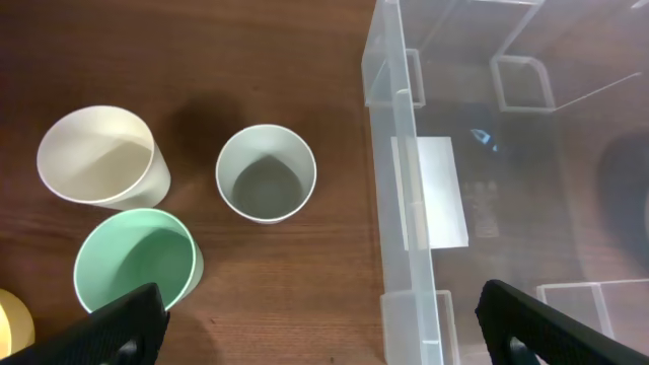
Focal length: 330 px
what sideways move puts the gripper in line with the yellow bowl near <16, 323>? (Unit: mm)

left: 233 millimeters

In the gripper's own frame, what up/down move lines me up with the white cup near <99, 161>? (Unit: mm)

down: 38 millimeters

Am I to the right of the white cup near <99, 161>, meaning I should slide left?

yep

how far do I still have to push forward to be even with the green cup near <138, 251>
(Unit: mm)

~159 millimeters

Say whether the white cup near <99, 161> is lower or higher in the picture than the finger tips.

higher

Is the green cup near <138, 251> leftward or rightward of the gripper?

left

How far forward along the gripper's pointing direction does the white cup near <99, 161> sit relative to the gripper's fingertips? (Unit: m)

~0.196 meters

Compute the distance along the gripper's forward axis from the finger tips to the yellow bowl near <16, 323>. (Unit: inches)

~4.1 inches

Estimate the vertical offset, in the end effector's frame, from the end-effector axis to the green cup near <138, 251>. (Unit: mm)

down: 107 millimeters

